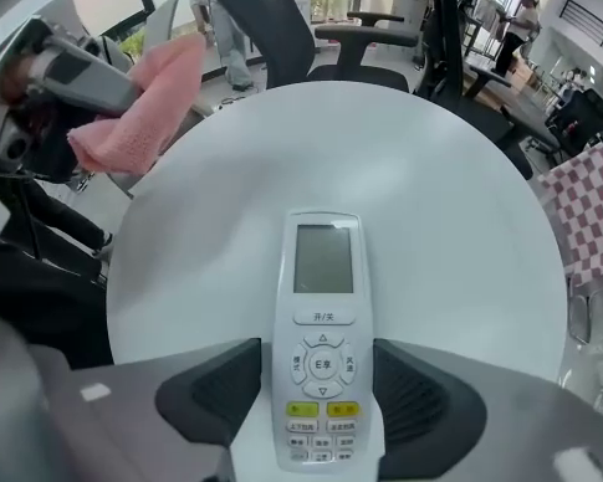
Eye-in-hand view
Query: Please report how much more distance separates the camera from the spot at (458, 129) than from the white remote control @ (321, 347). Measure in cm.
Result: 10.1 centimeters
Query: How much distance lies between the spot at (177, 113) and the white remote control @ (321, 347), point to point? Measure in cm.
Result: 16.8 centimeters
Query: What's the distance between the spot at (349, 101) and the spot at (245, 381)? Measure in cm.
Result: 29.3 centimeters
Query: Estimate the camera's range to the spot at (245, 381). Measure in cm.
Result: 7.5 centimeters
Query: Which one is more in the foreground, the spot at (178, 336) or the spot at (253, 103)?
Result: the spot at (178, 336)
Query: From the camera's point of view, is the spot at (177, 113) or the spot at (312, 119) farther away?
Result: the spot at (312, 119)
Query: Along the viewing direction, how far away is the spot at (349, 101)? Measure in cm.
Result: 20.6 centimeters
